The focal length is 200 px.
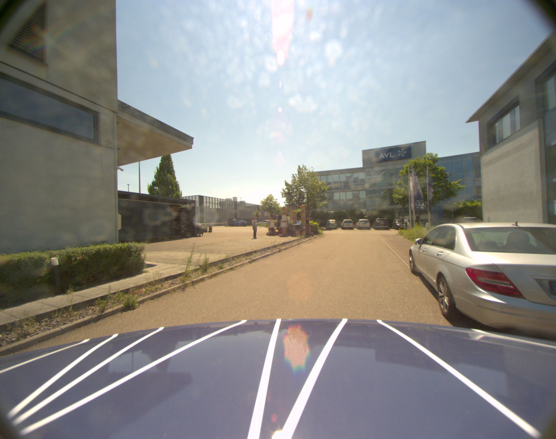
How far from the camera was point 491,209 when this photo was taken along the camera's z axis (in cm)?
1354

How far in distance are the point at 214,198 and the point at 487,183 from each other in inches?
2324

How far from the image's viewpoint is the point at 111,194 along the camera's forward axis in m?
5.75

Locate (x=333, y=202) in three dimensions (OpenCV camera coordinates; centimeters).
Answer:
(1091, -374, 3883)

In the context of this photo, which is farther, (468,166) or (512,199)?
(468,166)

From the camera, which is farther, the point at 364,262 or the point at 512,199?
the point at 512,199

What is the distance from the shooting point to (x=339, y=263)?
768 centimetres

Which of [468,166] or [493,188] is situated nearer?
[493,188]

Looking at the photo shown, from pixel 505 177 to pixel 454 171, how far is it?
25.6 meters

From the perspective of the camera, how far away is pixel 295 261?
8.33 metres

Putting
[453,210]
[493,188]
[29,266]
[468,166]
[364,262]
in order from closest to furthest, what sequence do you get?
[29,266], [364,262], [493,188], [453,210], [468,166]

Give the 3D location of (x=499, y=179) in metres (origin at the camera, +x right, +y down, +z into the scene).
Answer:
(14.12, -2.73, 12.49)

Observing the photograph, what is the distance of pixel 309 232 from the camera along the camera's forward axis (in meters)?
18.7

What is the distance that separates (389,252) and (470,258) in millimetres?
7660

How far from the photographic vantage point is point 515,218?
11195 mm

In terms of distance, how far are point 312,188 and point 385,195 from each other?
17.6m

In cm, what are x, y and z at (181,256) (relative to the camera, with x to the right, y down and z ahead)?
(-450, 159, 896)

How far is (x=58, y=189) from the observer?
15.6 ft

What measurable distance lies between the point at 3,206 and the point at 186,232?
51.4 ft

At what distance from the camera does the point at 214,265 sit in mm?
6527

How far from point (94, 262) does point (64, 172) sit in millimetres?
2495

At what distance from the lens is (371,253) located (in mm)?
9569

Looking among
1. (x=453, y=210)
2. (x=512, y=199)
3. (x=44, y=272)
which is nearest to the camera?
(x=44, y=272)
